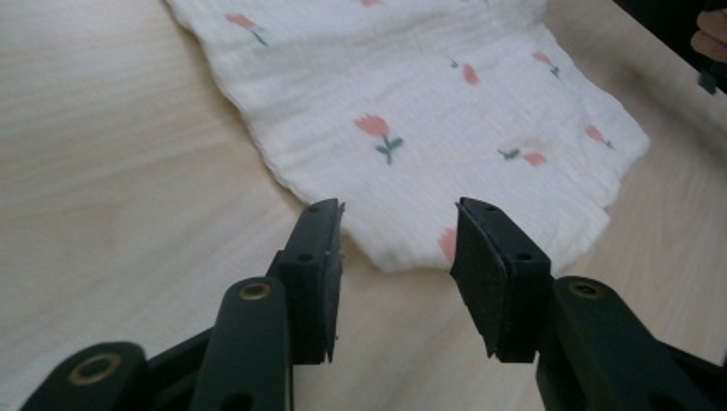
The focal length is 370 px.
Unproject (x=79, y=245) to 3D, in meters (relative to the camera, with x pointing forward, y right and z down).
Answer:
(0.115, -0.089, 0.012)

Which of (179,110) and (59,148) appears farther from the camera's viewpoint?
(179,110)

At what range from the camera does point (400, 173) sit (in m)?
0.177

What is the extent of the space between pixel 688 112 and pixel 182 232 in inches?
17.60

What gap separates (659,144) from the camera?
29.7 cm

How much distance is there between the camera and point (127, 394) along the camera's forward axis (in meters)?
0.051

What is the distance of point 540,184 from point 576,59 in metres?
0.181

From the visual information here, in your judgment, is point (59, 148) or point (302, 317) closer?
point (302, 317)

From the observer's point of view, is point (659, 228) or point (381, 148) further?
point (659, 228)

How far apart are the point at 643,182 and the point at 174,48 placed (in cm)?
30.2

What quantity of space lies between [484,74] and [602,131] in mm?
101

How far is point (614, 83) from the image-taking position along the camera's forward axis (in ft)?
1.068

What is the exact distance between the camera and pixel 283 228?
0.469 feet

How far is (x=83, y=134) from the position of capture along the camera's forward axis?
5.22 inches

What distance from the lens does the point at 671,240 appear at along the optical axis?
0.235 m

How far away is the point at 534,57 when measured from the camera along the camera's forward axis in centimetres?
29.2

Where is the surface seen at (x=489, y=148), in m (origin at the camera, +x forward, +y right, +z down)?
(0.210, 0.071, -0.033)

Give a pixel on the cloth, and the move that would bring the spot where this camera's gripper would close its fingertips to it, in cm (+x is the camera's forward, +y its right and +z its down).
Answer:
(429, 129), offset (8.6, 2.6, -4.9)
